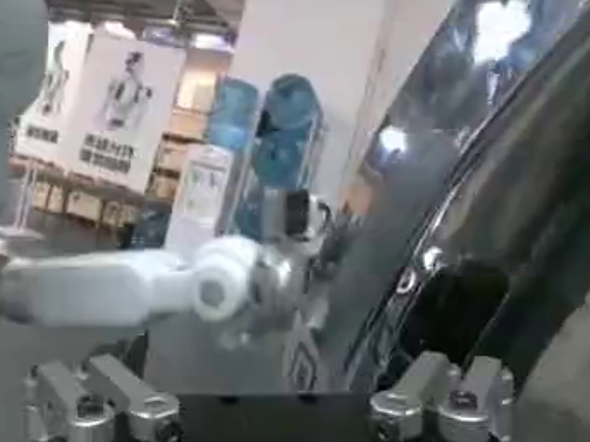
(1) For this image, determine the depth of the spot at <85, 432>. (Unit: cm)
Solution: 12.6 centimeters
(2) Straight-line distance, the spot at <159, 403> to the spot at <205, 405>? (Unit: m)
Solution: 0.017 meters
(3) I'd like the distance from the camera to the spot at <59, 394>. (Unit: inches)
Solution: 5.3 inches
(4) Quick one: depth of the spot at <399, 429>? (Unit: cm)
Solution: 14.1 centimeters
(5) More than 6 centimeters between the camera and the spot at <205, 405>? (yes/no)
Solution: yes
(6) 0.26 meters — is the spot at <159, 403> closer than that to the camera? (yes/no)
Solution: yes
